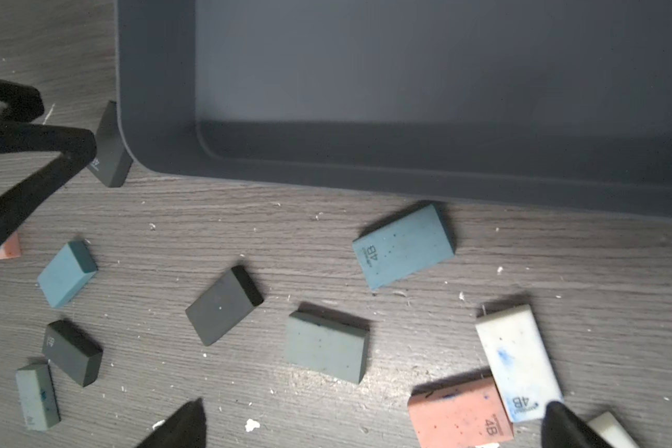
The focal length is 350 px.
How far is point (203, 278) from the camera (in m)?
0.22
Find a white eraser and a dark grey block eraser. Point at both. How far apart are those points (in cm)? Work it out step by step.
White eraser: at (610, 422), depth ≈ 15.0 cm
Dark grey block eraser: at (72, 351), depth ≈ 24.6 cm
Difference across the image ≈ 31.6 cm
Depth difference = 24.6 - 15.0 = 9.6 cm
Total distance = √(difference across the image² + depth difference²) = √(31.6² + 9.6²) = 33.0 cm
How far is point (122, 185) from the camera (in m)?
0.23
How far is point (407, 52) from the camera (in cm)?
16.3
